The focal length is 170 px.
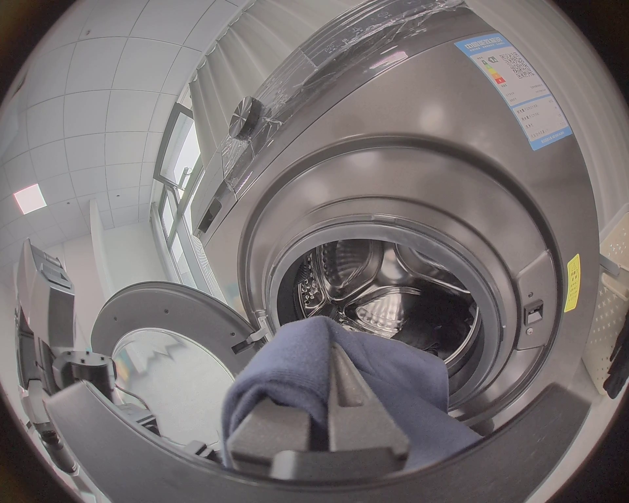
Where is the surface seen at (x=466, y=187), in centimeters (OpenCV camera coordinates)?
(11.7, -4.9, 10.0)

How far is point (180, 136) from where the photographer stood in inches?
65.00

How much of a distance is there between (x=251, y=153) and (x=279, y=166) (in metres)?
0.049

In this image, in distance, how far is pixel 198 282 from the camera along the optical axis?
2.217 m

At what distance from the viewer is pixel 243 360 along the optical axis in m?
0.259

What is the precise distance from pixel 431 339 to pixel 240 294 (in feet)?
1.359

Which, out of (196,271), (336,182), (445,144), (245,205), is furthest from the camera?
(196,271)

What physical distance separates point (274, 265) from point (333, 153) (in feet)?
0.516

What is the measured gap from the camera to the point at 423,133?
10.1 cm

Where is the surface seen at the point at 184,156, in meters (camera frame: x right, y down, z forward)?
(-1.814, -1.306, 1.810)

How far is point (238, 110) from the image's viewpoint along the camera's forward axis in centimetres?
17.5

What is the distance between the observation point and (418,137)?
10.4cm

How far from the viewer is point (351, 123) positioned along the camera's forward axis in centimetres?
12.6

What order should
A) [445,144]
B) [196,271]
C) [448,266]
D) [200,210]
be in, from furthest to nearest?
[196,271] → [200,210] → [448,266] → [445,144]

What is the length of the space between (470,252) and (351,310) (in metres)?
0.485

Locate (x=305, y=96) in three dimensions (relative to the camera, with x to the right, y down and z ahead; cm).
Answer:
(-0.9, -15.3, 13.3)

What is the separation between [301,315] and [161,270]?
12.780 feet

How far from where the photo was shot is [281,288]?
249 millimetres

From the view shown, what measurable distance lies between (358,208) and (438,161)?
0.262ft

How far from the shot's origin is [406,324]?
15.38 inches

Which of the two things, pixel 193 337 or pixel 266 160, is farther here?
pixel 193 337

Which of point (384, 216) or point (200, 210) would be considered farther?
point (200, 210)
